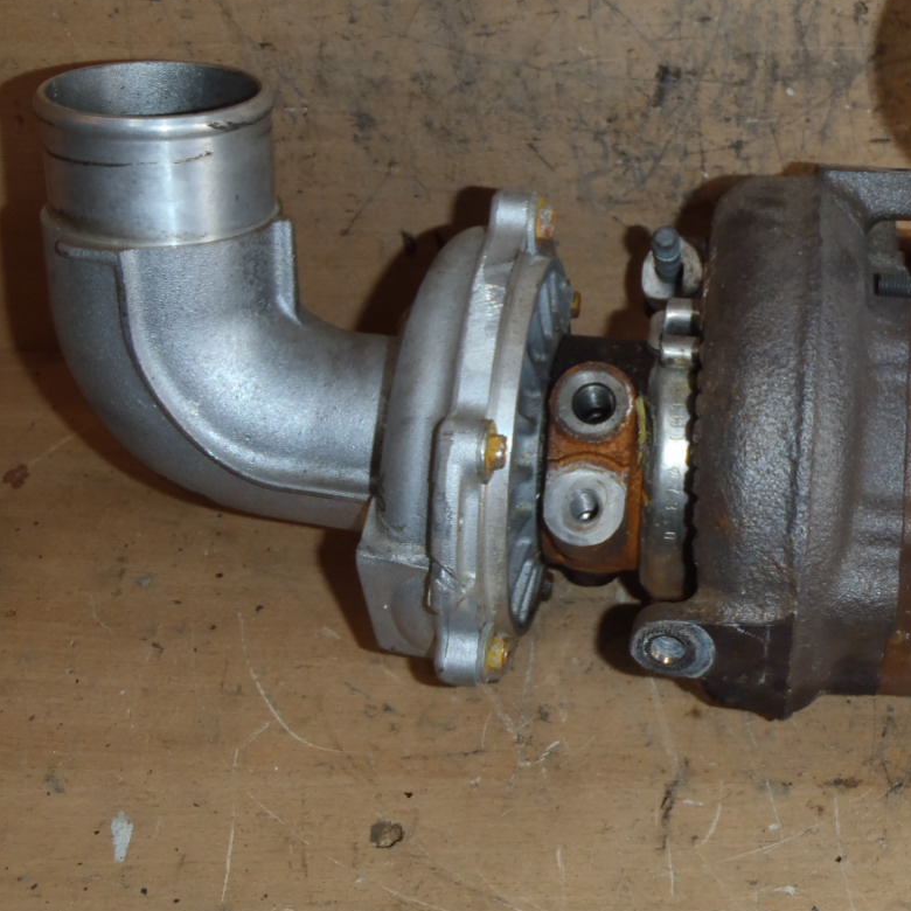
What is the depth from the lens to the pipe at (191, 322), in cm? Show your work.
Opposite edges: (95, 65), (325, 527)
Real size parallel to the image plane ≈ 13.7 cm
Size in the image = sqrt((325 - 95)^2 + (527 - 65)^2) = 516 px
Focal length ≈ 1640 px
Distance = focal length * real size / size in the image = 1640 * 13.7 / 516 = 43.5 cm
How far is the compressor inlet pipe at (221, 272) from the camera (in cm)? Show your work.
Opposite edges: (110, 62), (341, 528)
Real size parallel to the image plane ≈ 13.8 cm
Size in the image = sqrt((341 - 110)^2 + (528 - 62)^2) = 520 px
Distance = focal length * real size / size in the image = 1640 * 13.8 / 520 = 43.5 cm
